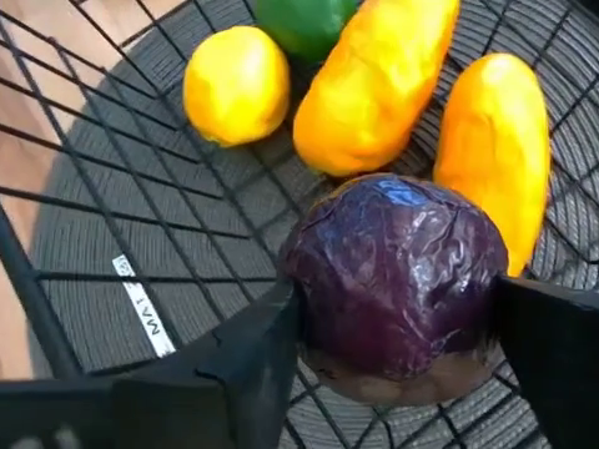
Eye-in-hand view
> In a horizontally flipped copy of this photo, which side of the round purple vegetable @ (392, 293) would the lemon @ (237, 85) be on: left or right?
right
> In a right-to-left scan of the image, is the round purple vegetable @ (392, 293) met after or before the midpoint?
before
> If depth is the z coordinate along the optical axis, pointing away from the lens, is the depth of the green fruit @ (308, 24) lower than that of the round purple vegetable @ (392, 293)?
no
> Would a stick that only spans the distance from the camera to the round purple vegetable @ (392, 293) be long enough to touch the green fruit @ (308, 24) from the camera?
no
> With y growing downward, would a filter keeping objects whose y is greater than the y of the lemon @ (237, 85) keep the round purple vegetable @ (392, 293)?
yes
